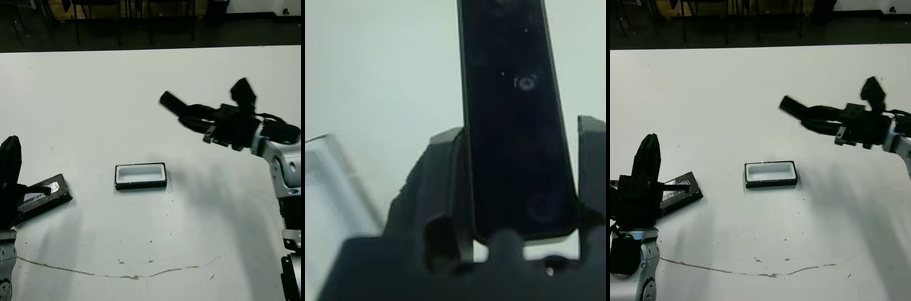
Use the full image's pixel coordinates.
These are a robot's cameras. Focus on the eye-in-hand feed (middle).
How far back from the lens is the box located at (306, 214) in centimetres? Roughly is fine. Spell it out.
Twenty-three centimetres
What depth does the camera see pixel (413, 218) at in centimetres? Roughly is fine. Spell it out.
Eight centimetres
What distance is there between the box located at (306, 214) and pixel (399, 42) in centimetres? Roughly is fine. Spell it out.
Seventeen centimetres
I'd like the distance from the camera to pixel (555, 170). (in centimetres) Roughly is fine. Spell it out.
Ten centimetres
Which is closer to the camera if you compare pixel (409, 36) and pixel (503, 122)?
Pixel (503, 122)
